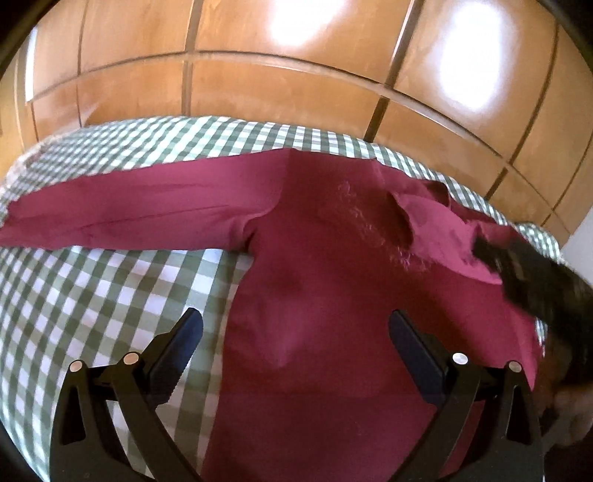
### Looking at this photo, what's the depth of point (452, 413) (m)? Number only.
0.039

### Find the depth of point (362, 386). Use m. Number only.
0.124

### how about point (350, 283), is it farther than 0.35m from the camera
no

### How far from the camera would you say point (268, 57) is (m)? Number only.
0.287

### Can you tell how far point (184, 384) is from the camera (m)? Number only.
0.104

